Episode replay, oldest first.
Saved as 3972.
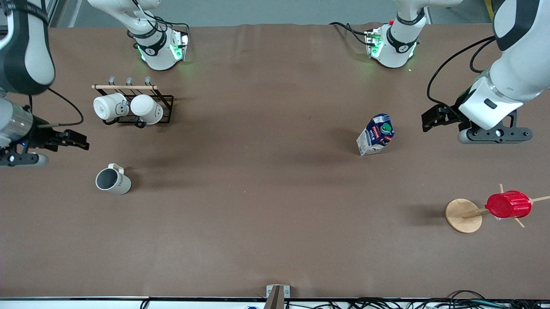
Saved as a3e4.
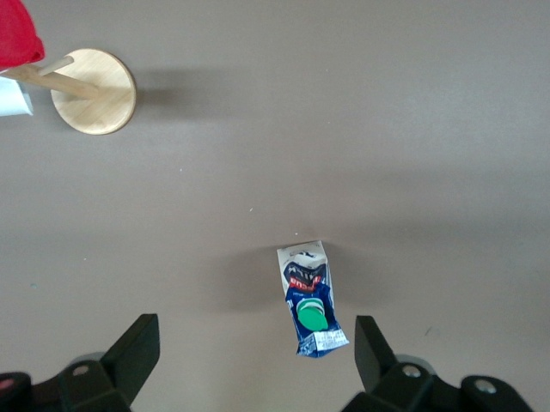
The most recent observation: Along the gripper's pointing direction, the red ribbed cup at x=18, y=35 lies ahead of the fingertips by 11 centimeters.
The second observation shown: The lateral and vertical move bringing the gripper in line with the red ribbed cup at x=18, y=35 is 19 centimeters left and 19 centimeters up.
